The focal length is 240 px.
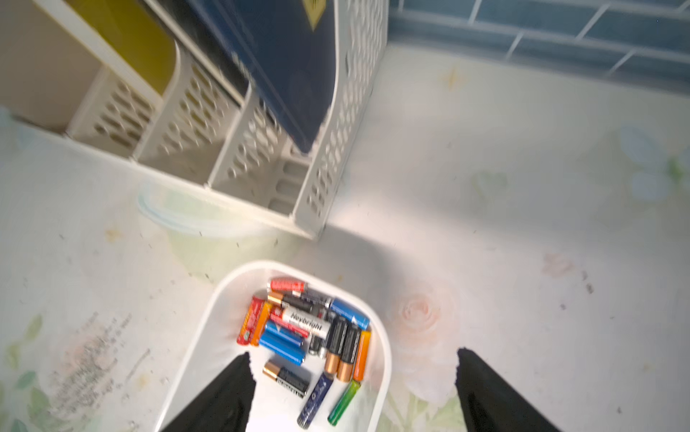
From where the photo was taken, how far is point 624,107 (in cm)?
29.4

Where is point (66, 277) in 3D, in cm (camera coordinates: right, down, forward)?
(-36.9, 6.8, 31.8)

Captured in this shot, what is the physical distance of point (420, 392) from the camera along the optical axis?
24.3 centimetres

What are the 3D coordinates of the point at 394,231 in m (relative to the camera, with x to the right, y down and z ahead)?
(0.055, 0.011, 0.281)

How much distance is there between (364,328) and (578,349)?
0.691 feet

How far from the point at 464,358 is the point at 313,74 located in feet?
0.769

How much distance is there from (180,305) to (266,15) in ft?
0.973

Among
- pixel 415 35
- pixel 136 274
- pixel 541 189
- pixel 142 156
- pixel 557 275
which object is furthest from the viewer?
pixel 415 35

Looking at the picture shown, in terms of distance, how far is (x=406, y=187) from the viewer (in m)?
0.293

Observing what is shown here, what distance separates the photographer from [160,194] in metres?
0.331

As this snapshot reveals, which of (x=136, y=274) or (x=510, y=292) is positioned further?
(x=136, y=274)

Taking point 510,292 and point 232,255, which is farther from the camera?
point 232,255

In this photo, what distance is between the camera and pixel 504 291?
0.840 ft

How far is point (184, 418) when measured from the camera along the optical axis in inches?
2.47

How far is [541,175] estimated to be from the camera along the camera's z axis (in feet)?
0.926

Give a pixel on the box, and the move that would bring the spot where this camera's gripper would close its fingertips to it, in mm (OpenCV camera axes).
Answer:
(223, 329), offset (-125, 50, 149)

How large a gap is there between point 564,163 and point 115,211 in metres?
0.578

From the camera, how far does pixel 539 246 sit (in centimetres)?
26.3
